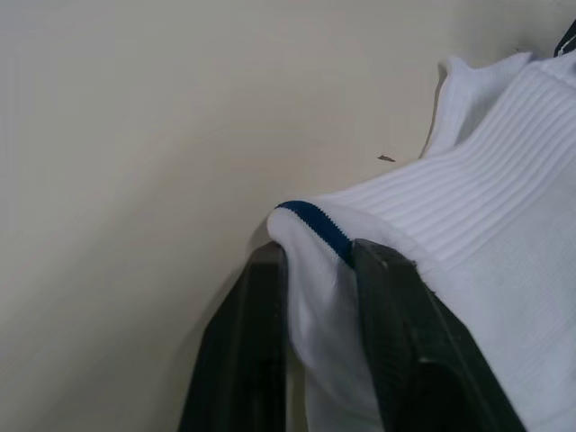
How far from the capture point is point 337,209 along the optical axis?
0.345ft

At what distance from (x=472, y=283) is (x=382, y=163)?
0.183ft

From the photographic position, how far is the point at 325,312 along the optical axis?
0.287 feet

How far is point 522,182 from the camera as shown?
0.437 ft

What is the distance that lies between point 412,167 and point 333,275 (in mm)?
60

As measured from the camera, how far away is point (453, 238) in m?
0.116

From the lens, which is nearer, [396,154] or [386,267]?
[386,267]

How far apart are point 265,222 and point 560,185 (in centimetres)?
11.4

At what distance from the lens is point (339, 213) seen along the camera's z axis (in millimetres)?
103

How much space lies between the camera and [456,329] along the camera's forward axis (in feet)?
0.213

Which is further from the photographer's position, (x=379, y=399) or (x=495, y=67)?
(x=495, y=67)

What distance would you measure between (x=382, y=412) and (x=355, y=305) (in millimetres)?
25

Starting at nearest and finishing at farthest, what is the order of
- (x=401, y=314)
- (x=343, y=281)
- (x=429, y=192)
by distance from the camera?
(x=401, y=314) → (x=343, y=281) → (x=429, y=192)

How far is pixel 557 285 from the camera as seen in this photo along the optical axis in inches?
4.63

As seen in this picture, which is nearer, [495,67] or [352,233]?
[352,233]

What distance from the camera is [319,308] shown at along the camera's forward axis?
0.088 meters

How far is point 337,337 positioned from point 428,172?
0.243 ft

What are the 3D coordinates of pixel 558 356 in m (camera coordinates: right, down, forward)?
(0.081, 0.043, 0.105)

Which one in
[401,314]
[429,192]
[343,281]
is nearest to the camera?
[401,314]

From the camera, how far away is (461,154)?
136mm

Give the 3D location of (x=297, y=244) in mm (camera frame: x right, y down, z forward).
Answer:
(2, 8, 93)

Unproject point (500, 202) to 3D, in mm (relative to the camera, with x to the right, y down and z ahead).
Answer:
(77, -4, 128)
